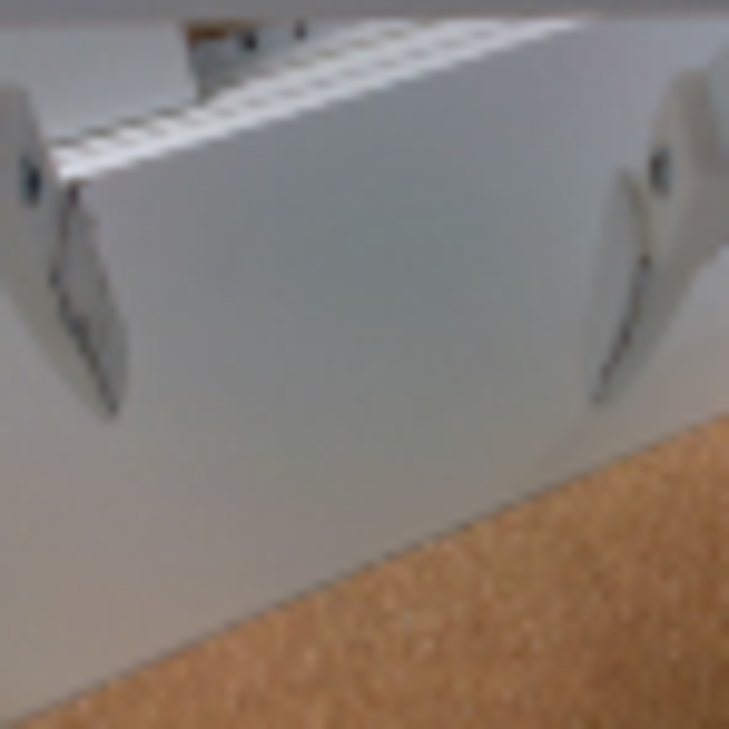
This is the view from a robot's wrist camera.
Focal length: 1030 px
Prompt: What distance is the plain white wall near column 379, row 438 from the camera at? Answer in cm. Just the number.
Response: 45.4

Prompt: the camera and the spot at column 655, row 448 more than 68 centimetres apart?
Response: Nope

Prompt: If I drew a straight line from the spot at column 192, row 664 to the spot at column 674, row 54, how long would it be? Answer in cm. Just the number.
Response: 33.5

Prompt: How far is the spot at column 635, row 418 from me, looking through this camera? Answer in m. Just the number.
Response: 0.526

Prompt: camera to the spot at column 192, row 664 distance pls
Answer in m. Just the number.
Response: 0.481

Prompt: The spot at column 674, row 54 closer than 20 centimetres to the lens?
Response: Nope

